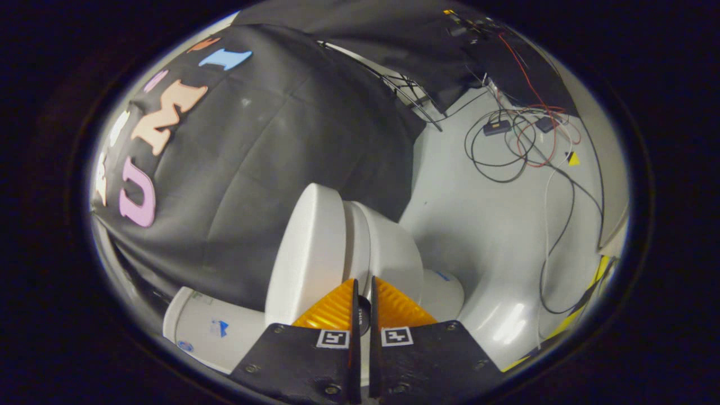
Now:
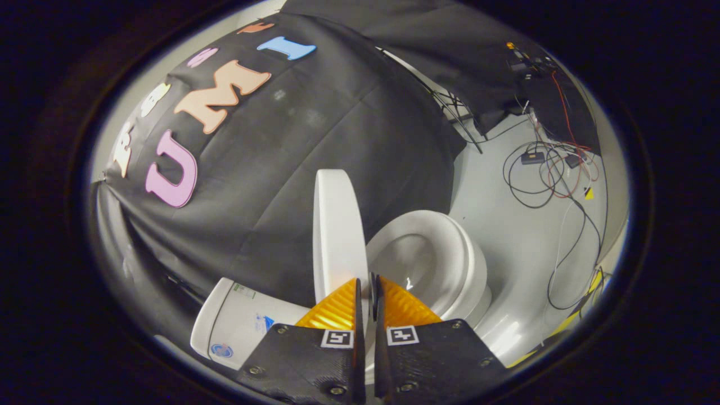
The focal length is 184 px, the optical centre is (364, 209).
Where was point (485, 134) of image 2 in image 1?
[444, 111]
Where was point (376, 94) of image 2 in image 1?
[308, 86]
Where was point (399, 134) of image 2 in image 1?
[336, 123]
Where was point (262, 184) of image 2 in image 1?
[207, 195]
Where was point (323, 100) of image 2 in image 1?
[254, 103]
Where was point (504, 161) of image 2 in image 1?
[465, 136]
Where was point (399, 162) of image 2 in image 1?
[339, 152]
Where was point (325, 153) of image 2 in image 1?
[260, 156]
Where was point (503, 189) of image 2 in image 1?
[466, 165]
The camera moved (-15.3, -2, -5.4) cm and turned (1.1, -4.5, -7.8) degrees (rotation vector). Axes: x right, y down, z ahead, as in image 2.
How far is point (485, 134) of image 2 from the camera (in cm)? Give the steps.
In image 1: (444, 111)
Lens distortion: too large to triangulate
Depth ≈ 92.1 cm
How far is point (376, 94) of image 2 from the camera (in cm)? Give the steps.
In image 1: (308, 86)
Lens distortion: too large to triangulate
Depth ≈ 63.1 cm
